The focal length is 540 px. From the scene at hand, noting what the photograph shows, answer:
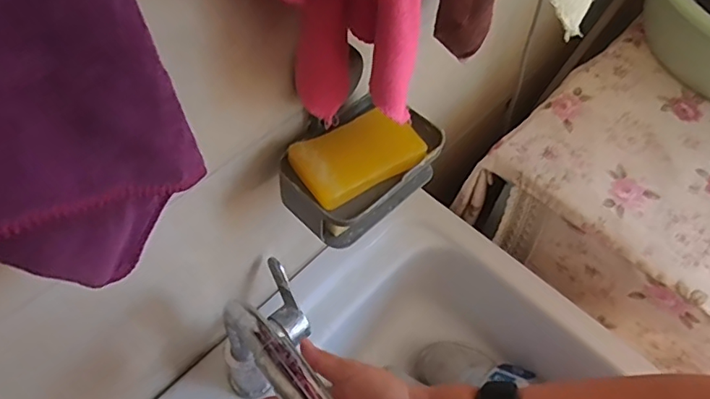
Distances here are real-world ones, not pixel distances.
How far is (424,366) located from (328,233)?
0.375 metres

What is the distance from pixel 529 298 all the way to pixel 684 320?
0.532 feet

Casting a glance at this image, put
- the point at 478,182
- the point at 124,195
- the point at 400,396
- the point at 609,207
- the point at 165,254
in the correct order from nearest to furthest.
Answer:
the point at 124,195, the point at 400,396, the point at 165,254, the point at 609,207, the point at 478,182

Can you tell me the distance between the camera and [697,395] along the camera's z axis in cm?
31.3

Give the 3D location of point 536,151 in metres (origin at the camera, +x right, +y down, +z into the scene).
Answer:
(0.223, -0.059, 0.658)

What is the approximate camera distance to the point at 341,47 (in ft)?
1.172

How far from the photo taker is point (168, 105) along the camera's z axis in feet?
0.720

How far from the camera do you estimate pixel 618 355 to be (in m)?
0.623

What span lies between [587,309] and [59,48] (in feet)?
2.228

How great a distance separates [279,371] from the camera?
14.78 inches

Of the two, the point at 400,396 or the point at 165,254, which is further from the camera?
the point at 165,254

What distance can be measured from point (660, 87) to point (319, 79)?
1.899ft

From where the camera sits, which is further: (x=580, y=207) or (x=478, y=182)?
(x=478, y=182)

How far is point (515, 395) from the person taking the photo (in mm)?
366

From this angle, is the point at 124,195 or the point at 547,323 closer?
the point at 124,195

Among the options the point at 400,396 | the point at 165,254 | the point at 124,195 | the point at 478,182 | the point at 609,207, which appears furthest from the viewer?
the point at 478,182

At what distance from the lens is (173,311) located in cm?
50.3

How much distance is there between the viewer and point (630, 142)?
2.199 ft

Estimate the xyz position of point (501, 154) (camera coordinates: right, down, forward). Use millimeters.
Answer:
(178, -55, 655)

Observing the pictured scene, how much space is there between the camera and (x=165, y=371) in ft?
1.874

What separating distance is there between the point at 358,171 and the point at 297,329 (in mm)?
214

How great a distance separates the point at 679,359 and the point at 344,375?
458mm

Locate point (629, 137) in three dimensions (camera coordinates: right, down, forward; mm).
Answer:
(344, -78, 675)
